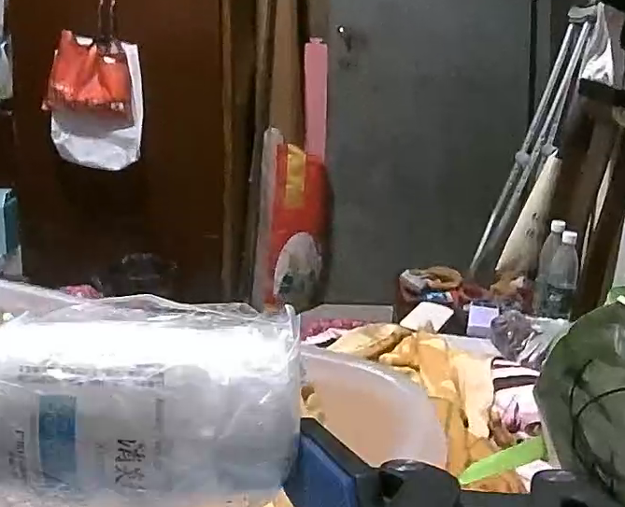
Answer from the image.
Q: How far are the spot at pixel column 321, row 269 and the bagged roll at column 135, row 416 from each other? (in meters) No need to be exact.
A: 2.5
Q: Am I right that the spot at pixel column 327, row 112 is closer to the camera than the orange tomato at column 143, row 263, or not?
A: Can't see any orange tomato.
